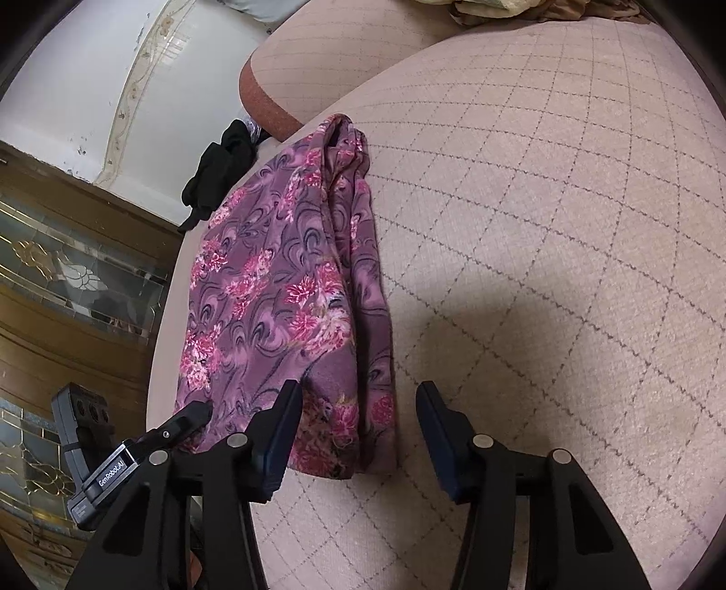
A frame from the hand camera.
What is the distance between pixel (258, 333) and pixel (233, 211), measured point to point? Report lengths in mm.
147 millimeters
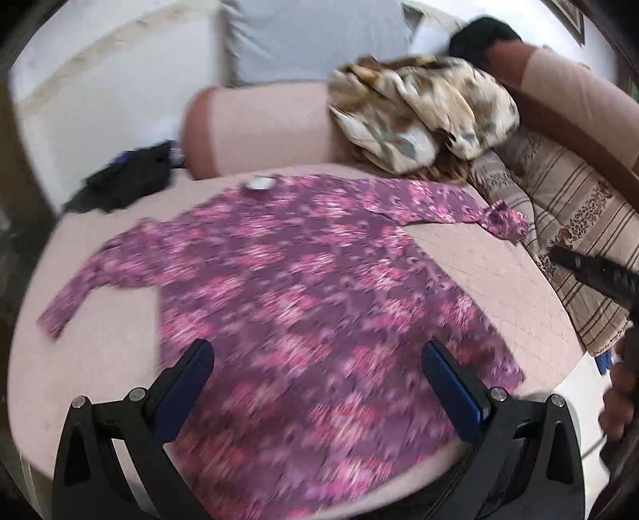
What is the distance between pixel (320, 195) and pixel (387, 293), measured point to point? Report lengths in mm.
224 millimeters
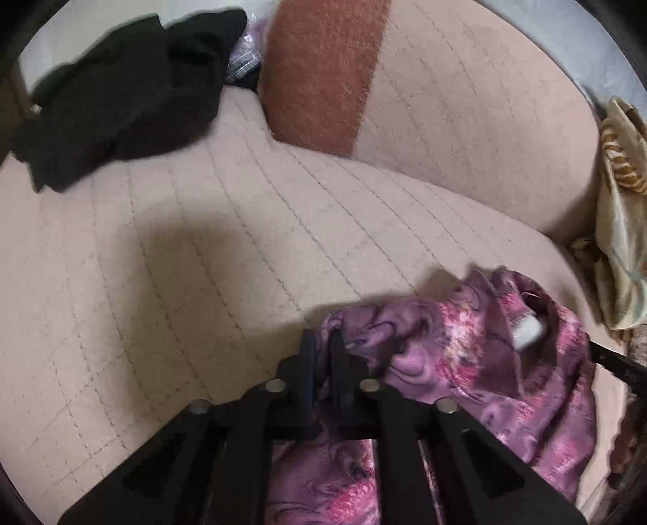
What is the distance between pixel (337, 472) and pixel (487, 307), measured point to point? Report lengths in mm.
122 millimeters
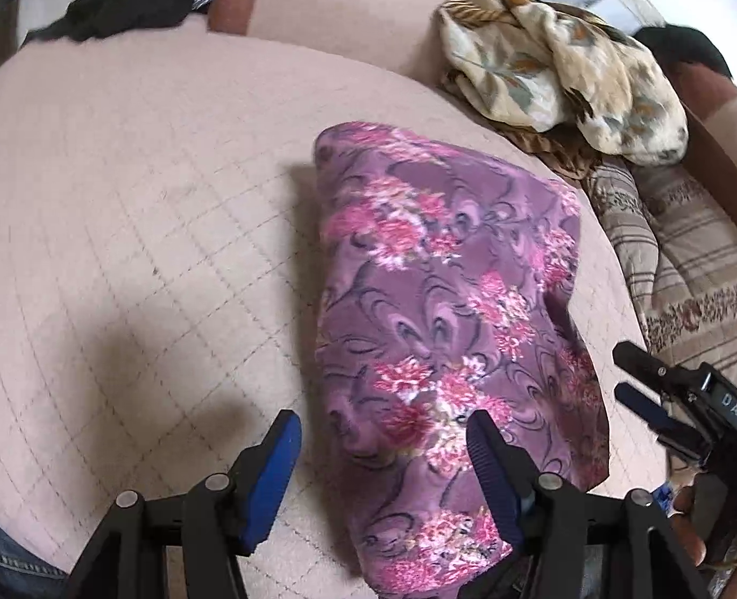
What is the distance between pixel (514, 148) and pixel (142, 113), measured point to point? Report lengths in mm.
533 millimeters
